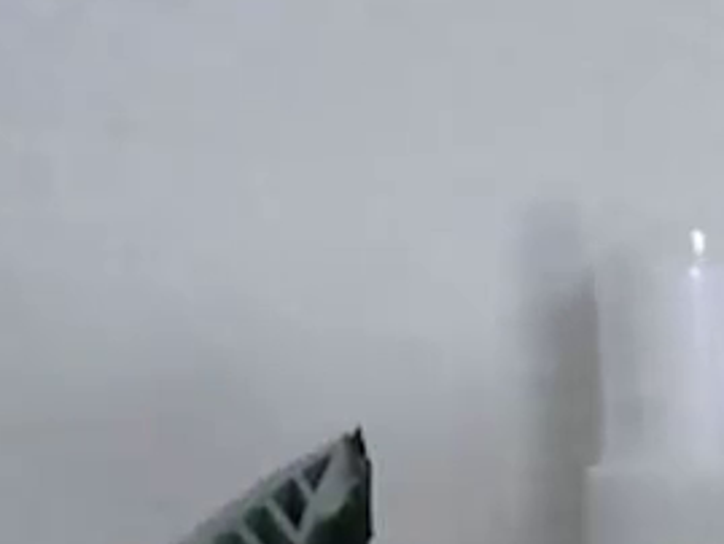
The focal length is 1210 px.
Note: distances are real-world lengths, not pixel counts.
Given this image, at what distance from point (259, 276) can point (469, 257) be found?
2.7cm

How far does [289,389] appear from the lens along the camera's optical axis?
0.152m

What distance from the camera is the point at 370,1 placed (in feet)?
0.520

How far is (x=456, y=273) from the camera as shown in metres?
0.151

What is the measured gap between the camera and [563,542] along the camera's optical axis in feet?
0.471

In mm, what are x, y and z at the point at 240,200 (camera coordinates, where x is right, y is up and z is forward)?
(-15, 9, 157)

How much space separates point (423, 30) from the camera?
0.157 meters

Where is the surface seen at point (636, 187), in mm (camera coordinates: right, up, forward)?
(34, 11, 149)

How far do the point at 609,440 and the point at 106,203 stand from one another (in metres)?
0.071

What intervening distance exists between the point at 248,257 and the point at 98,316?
0.021 m

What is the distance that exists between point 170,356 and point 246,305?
11mm

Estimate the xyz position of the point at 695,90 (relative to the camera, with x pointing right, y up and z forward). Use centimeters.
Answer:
(4.2, 2.3, 15.0)

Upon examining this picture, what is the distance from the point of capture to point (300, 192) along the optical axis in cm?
15.6

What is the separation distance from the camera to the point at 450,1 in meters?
0.157

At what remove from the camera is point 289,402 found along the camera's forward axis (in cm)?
15.1

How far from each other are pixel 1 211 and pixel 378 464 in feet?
0.194

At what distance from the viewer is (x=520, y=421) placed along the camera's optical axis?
0.147 metres
